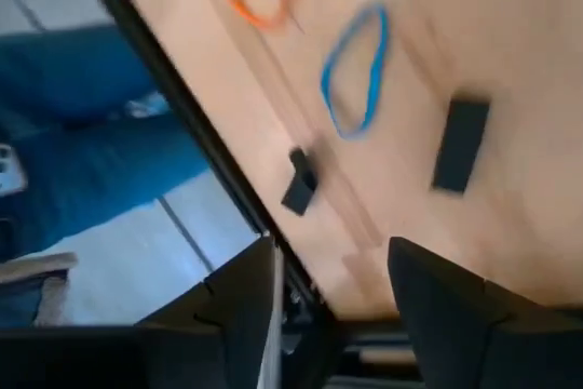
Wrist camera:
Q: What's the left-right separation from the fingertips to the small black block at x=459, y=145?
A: right 0.075 m
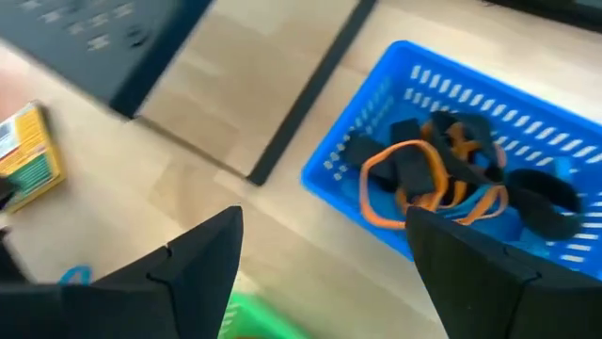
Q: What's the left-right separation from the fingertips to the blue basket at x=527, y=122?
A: right 0.124 m
